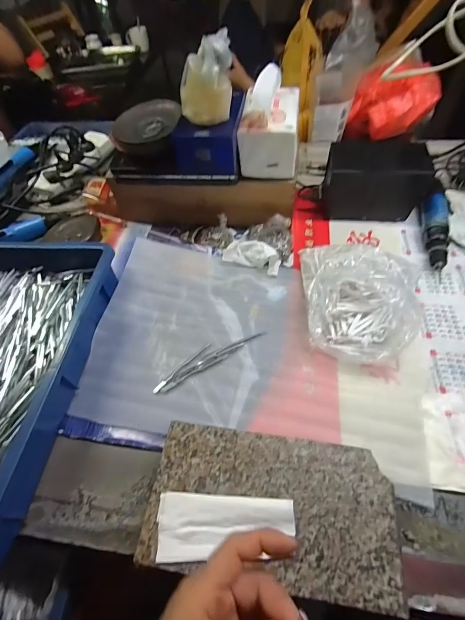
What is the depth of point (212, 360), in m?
0.44
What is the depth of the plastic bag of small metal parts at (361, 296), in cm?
44.2
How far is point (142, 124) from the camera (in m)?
0.49
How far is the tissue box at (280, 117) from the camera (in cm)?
49.6
